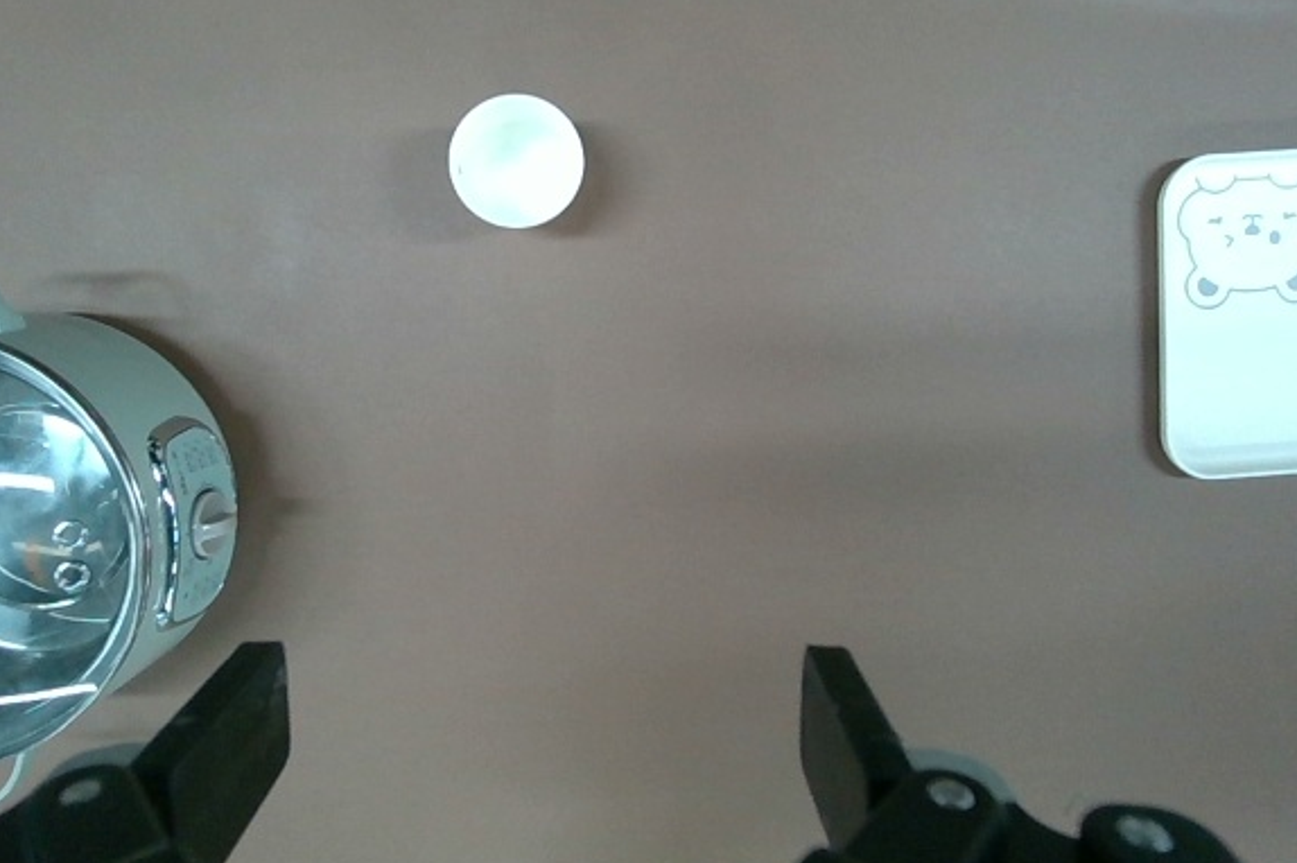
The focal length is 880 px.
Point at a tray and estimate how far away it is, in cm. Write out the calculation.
Position in the image: (1234, 317)
Edge pixels: (1235, 152), (1235, 477)
Span in the image = 477 - 152 = 325 px
Actual span ≈ 22.2 cm
Distance from the camera = focal length × actual span / span in the image = 880 × 22.2 / 325 = 60.1 cm
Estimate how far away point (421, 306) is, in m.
0.593
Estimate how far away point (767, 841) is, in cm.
62.2
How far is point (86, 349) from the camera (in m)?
0.512
